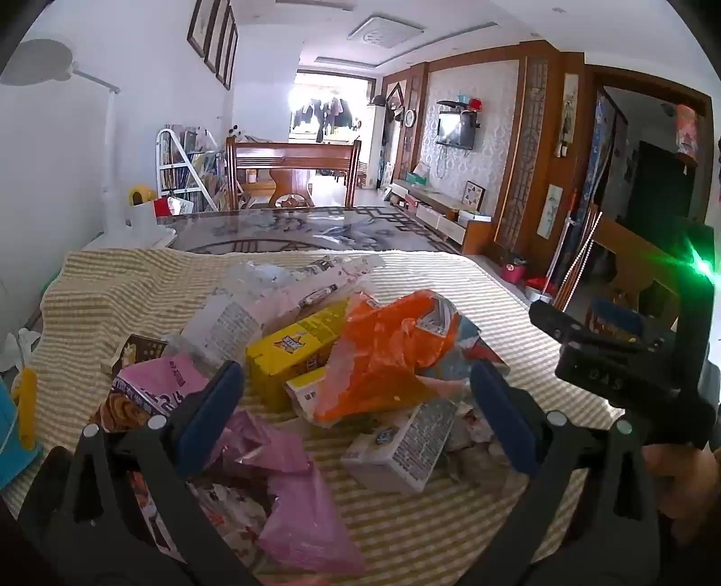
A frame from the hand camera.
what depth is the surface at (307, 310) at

27.0 centimeters

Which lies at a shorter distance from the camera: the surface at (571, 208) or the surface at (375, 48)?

the surface at (571, 208)

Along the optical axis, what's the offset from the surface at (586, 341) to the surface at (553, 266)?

179.0 centimeters

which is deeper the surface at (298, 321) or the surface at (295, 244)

the surface at (295, 244)

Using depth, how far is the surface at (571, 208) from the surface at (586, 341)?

235.8 centimeters

